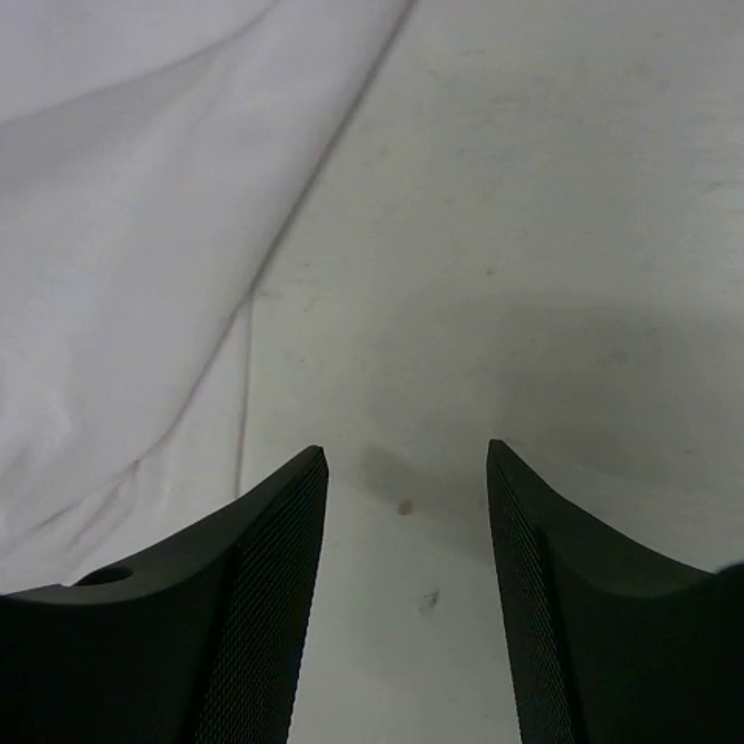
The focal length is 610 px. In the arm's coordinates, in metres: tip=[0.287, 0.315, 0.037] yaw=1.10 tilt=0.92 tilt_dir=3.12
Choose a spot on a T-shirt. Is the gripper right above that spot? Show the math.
T-shirt: pixel (82, 233)
Going straight down, the gripper lands at: (437, 445)
Offset right in the image ≈ -0.146 m
Offset up in the image ≈ 0.069 m
Image right, in the arm's axes = (cos(yaw), sin(yaw)) = (cos(1.10), sin(1.10)) = (0.454, 0.891)
Image up, in the arm's axes = (-sin(yaw), cos(yaw)) = (-0.891, 0.454)
Move = offset right × image right + offset up × image up = -0.146 × (0.454, 0.891) + 0.069 × (-0.891, 0.454) = (-0.128, -0.099) m
New position = tip + move = (0.287, 0.315) + (-0.128, -0.099) = (0.159, 0.216) m
Length of the move = √((-0.128)² + (-0.099)²) = 0.162 m
Lined up (within 0.02 m)? 0.162 ≥ 0.02, so no
